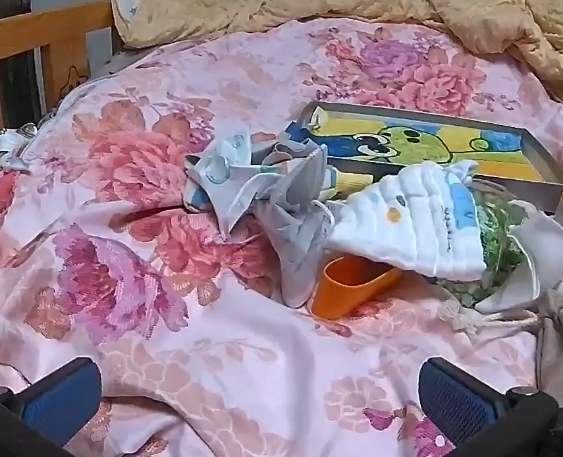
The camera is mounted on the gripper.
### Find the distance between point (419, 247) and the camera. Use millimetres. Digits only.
339

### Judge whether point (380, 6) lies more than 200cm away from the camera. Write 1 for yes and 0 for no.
0

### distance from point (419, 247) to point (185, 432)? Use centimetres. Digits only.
20.1

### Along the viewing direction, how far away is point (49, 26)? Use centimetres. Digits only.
65.6

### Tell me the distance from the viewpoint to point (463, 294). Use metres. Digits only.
0.362

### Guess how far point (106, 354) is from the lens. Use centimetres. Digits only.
25.3

